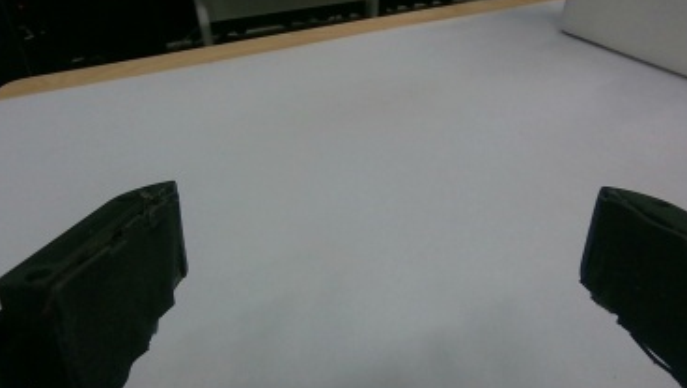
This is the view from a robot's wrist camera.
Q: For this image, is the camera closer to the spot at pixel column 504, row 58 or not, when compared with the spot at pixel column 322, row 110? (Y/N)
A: N
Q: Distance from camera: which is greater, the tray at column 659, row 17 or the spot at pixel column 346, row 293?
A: the tray at column 659, row 17
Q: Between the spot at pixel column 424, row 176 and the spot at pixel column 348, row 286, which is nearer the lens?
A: the spot at pixel column 348, row 286
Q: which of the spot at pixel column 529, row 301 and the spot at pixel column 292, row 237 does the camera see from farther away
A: the spot at pixel column 292, row 237
